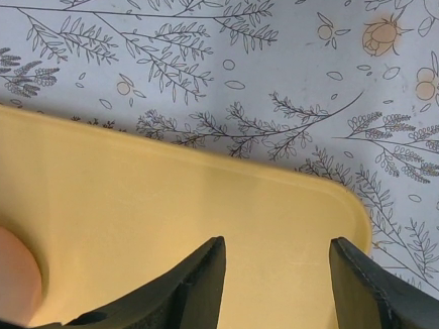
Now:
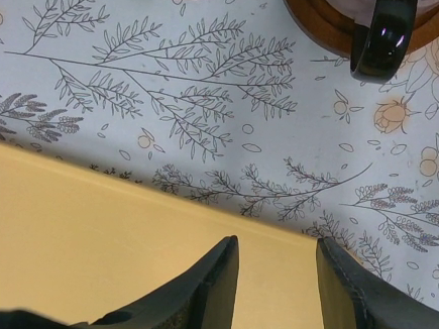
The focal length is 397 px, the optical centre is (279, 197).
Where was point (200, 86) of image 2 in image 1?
[174, 22]
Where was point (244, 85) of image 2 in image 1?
[221, 17]
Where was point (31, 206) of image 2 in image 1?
[19, 164]
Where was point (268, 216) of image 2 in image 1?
[259, 156]
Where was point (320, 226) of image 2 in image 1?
[313, 163]
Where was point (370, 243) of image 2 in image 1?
[368, 177]
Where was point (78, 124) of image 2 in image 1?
[55, 76]
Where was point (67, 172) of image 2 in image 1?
[49, 126]
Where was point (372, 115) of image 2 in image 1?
[360, 37]
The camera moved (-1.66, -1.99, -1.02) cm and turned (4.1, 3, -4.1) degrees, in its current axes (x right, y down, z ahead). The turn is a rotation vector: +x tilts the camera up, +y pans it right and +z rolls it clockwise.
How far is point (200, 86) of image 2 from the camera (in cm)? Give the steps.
In image 1: (174, 22)
Lens distortion: small
With the camera's turn undone = (174, 22) rotated by (-4.1, -3, 4.1) degrees = (167, 45)
Parallax in y = 45 - 86 = -41 px
Pixels from centre = 45 - 197 = -152 px
Depth = (focal length × move down - pixels from centre × move ahead) / parallax = (397 × (-1.99) - (-152) × (-1.02)) / (-41) = (-790.03 - 155.04) / (-41) = -945.07 / (-41) = 23.1 cm
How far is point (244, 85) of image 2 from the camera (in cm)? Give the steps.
In image 1: (221, 17)
Lens distortion: small
With the camera's turn undone = (221, 17) rotated by (-4.1, -3, 4.1) degrees = (213, 45)
Parallax in y = 45 - 85 = -40 px
Pixels from centre = 45 - 197 = -152 px
Depth = (focal length × move down - pixels from centre × move ahead) / parallax = (397 × (-1.99) - (-152) × (-1.02)) / (-40) = (-790.03 - 155.04) / (-40) = -945.07 / (-40) = 23.6 cm
